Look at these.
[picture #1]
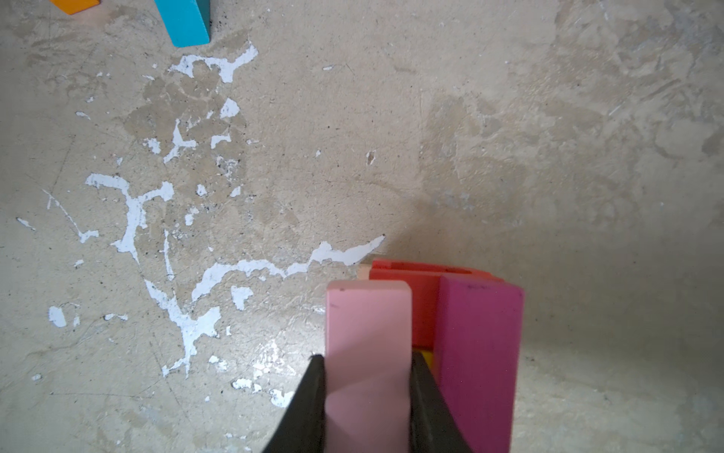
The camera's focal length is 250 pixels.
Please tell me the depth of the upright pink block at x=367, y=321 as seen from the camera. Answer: 8.2 cm
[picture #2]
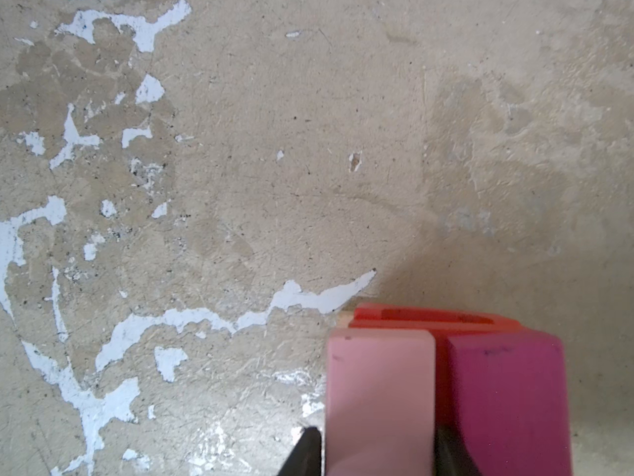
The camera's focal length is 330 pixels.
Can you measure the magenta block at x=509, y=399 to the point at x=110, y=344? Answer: 18.1 cm
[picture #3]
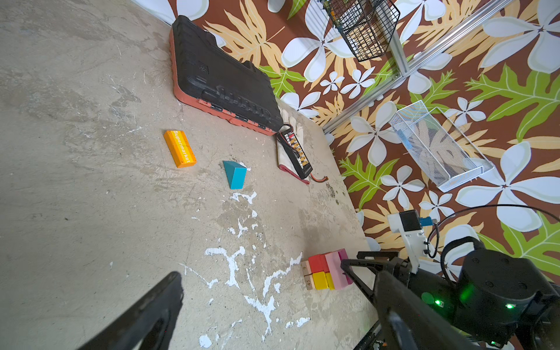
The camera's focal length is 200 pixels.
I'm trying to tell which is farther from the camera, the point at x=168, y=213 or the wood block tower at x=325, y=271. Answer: the wood block tower at x=325, y=271
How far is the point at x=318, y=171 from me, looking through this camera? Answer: 69.3 cm
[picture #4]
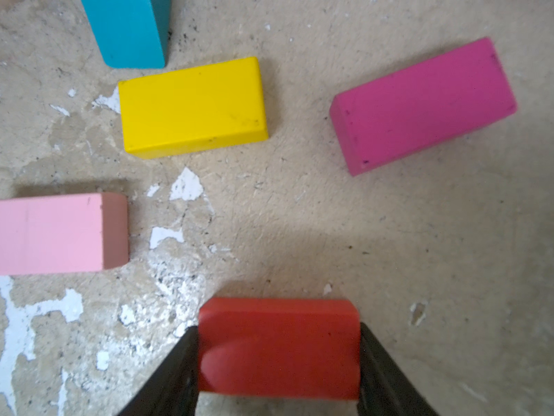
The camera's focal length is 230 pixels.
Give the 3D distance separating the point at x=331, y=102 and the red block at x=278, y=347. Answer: 9.5 cm
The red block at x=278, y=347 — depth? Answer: 8.4 cm
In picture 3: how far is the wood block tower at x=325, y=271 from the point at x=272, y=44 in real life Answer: 59.3 cm
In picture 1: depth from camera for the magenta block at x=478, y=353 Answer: 9.5 cm
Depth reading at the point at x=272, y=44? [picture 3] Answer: 59.2 cm
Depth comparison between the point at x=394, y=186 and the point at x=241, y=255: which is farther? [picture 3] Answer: the point at x=394, y=186
